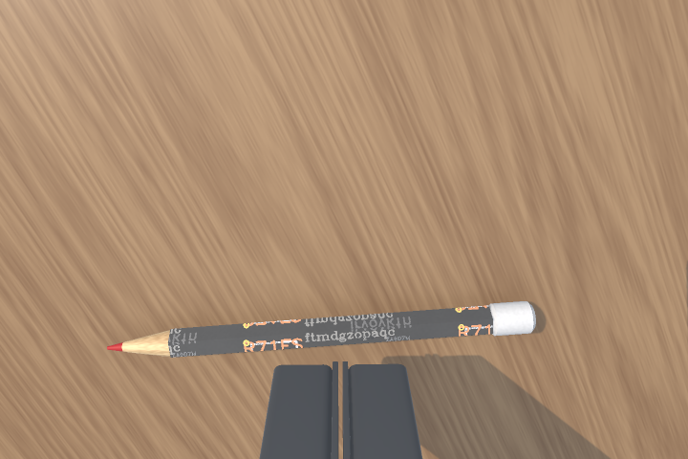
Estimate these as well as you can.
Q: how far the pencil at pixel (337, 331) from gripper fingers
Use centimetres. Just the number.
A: 2.4
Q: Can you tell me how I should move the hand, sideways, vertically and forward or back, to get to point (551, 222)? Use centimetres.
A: 5.4 right; 2.6 up; 3.5 forward
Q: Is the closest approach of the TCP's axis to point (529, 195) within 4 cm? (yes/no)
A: no
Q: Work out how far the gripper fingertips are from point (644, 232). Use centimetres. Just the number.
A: 8.9
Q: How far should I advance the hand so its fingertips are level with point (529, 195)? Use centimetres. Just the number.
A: 3.6
